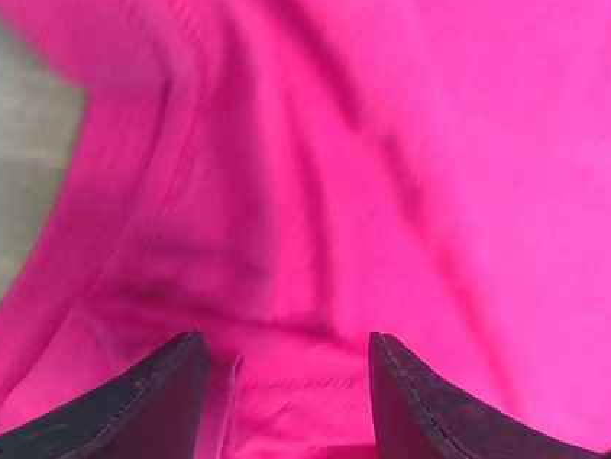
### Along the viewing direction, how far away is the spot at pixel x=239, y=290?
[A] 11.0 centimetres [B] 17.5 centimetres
[B] 17.5 centimetres

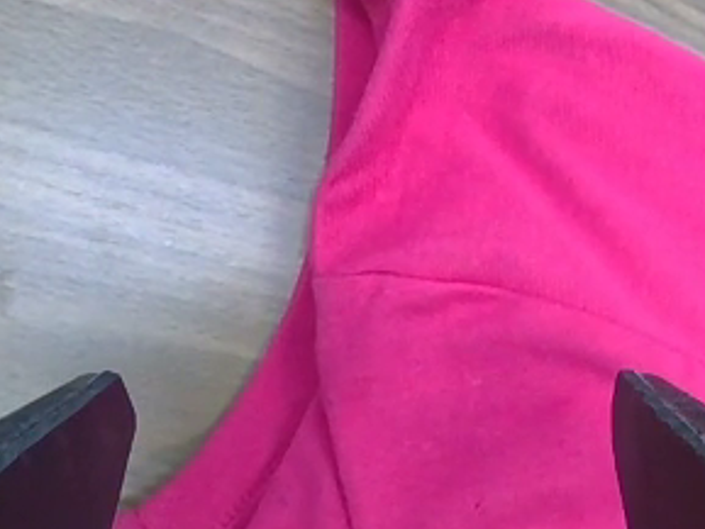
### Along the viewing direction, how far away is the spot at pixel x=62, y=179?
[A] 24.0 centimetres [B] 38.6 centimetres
[A] 24.0 centimetres

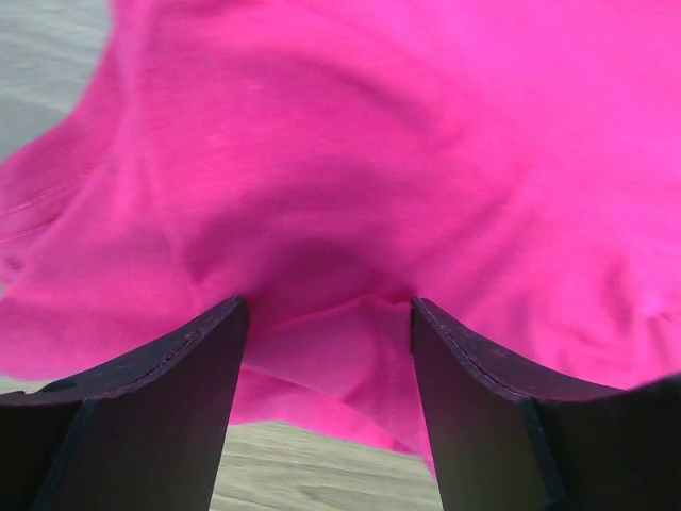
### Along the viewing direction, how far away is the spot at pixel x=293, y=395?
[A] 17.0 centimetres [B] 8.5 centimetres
[A] 17.0 centimetres

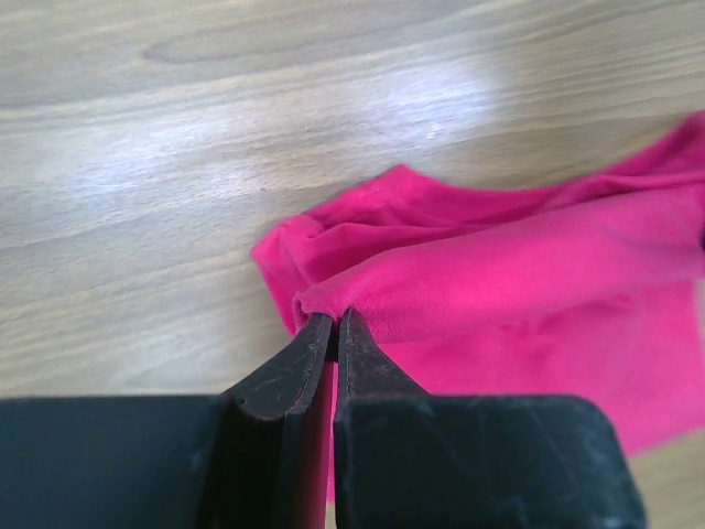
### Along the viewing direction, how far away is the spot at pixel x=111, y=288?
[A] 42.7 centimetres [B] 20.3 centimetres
[B] 20.3 centimetres

